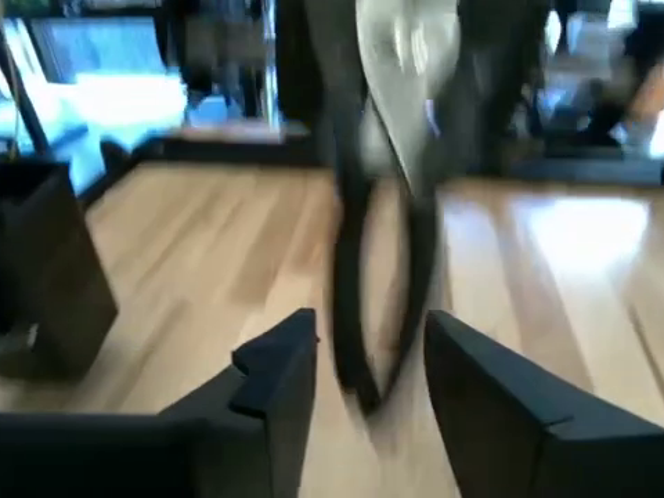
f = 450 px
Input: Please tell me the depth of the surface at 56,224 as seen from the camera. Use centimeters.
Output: The depth is 27.0 centimeters.
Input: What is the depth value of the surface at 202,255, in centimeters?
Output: Somewhere near 47.1 centimeters.
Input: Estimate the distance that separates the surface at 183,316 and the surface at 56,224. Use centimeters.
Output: Around 15.0 centimeters, point to point.
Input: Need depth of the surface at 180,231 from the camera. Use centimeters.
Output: It's about 51.1 centimeters away.
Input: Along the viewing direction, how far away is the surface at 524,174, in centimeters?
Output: Somewhere near 58.8 centimeters.
